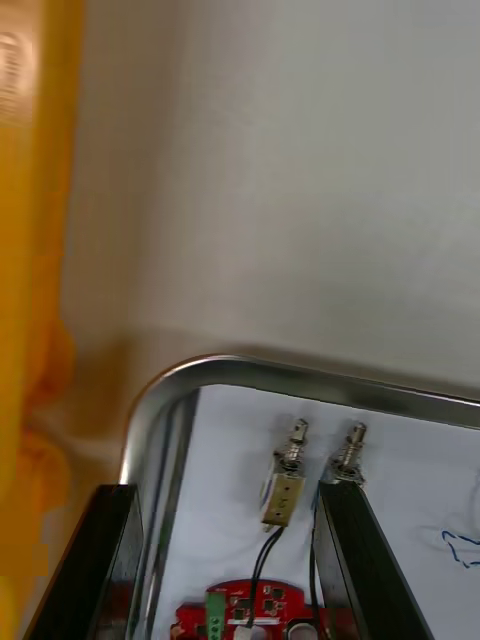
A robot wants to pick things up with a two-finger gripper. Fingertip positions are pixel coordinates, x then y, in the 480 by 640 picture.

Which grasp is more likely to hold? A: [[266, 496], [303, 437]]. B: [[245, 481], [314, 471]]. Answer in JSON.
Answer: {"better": "B", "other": "too_narrow"}

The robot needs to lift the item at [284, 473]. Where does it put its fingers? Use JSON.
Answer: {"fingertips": [[248, 457], [320, 477]]}

